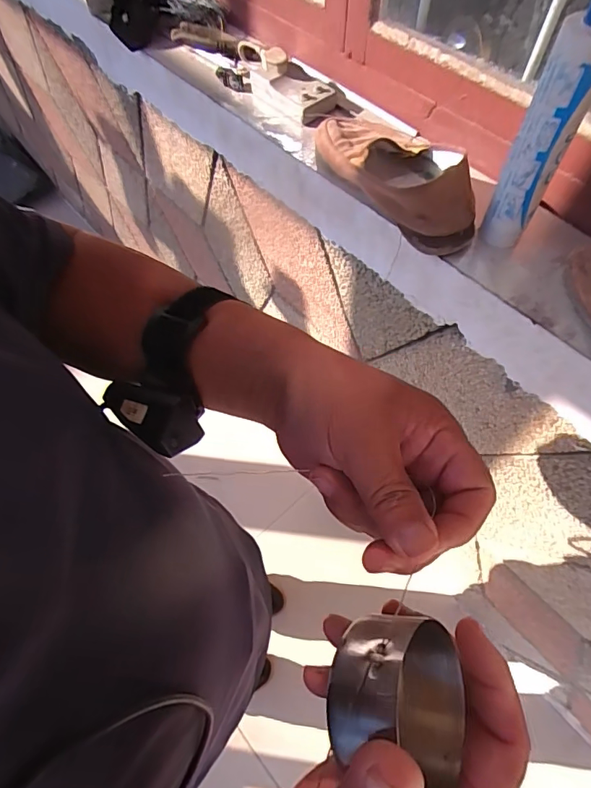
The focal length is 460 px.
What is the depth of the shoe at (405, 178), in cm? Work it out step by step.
Opposite edges: (316, 151), (476, 214)
Real size across the line of sight: about 19.5 cm
Size in pixels = sqrt((476 - 316)^2 + (214 - 151)^2) = 172 px
Depth = focal length * real size / size in pixels = 460 * 19.5 / 172 = 52.2 cm
